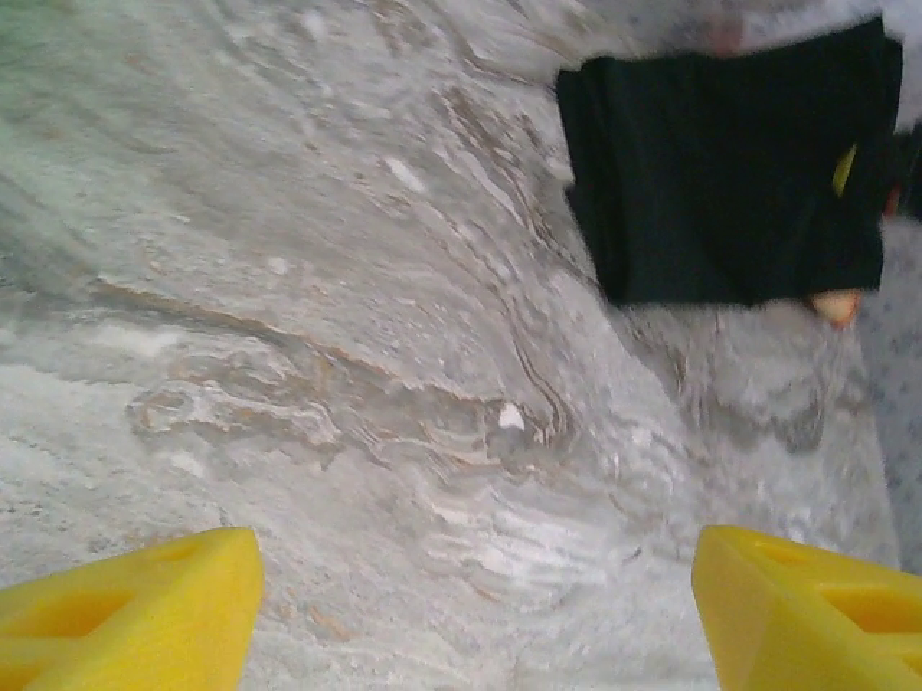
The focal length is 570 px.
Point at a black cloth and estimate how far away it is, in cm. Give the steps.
Pixel: (702, 197)
Edge pixels: (726, 57), (757, 303)
Size in pixels = √((757 - 726)² + (303 - 57)²) = 248 px
Physical size ≈ 21.1 cm
Depth = focal length · physical size / size in pixels = 570 · 21.1 / 248 = 48.5 cm
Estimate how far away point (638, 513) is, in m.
0.434
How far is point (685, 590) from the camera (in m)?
0.445
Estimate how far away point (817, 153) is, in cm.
46.2
